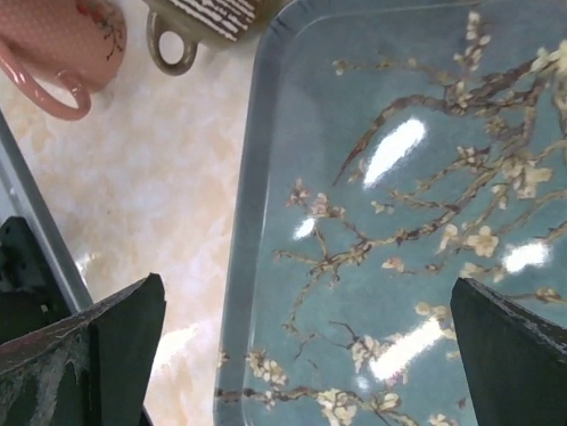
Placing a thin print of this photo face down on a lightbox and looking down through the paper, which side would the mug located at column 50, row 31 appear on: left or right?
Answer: Right
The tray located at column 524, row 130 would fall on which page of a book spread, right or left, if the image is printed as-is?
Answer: Right
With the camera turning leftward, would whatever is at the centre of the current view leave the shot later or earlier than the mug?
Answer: Earlier
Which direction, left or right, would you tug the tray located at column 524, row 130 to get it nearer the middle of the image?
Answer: Left
